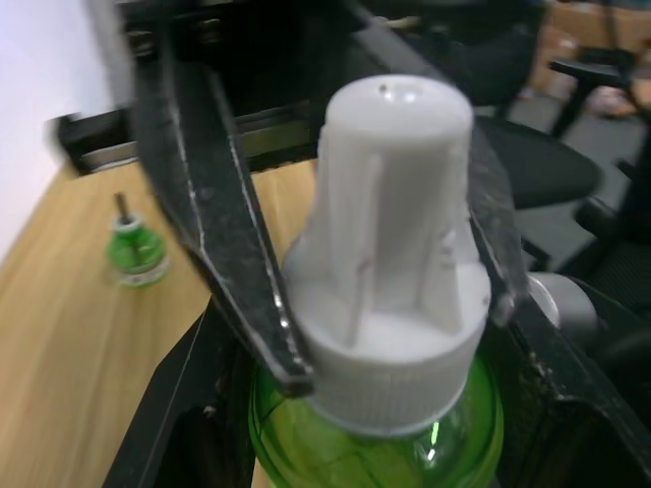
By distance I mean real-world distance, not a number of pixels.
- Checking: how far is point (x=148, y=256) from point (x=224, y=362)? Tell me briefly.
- It comes to 297 millimeters.
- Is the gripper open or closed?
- The gripper's jaws are open, with the white cap between them.
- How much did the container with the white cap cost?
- I can't tell its price from the photo.
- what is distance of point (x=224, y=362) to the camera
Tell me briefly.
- Its depth is about 62 millimeters.
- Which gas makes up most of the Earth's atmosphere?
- Nitrogen makes up most of the Earth's atmosphere.
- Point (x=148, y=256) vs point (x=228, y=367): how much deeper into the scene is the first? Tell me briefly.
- 268 millimeters farther.
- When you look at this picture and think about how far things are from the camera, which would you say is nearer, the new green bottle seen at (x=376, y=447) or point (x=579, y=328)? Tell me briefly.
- The new green bottle seen at (x=376, y=447) is closest.
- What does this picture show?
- A close-up from a gripper's camera shows a green container with a white cap between dark jaws, with a wooden table, a smaller green bottle and black office chairs in the blurry background.
